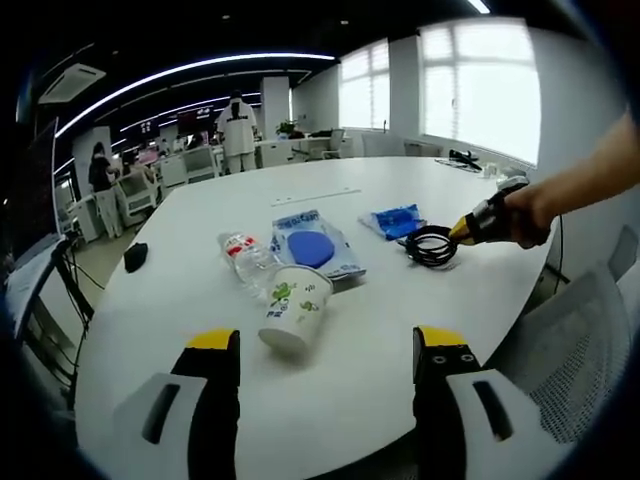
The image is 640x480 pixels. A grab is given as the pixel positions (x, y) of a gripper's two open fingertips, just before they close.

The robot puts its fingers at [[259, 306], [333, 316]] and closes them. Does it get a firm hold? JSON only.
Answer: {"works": true}

